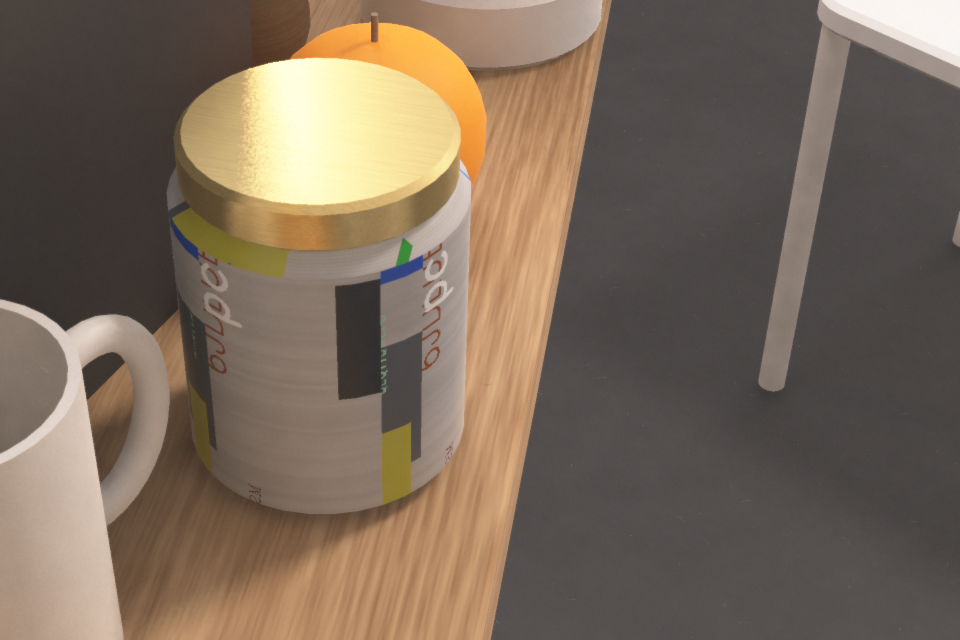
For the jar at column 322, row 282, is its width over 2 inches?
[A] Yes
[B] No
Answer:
A
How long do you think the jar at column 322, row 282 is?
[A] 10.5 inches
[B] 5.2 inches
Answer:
B
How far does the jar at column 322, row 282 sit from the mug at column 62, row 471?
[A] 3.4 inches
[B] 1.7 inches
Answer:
A
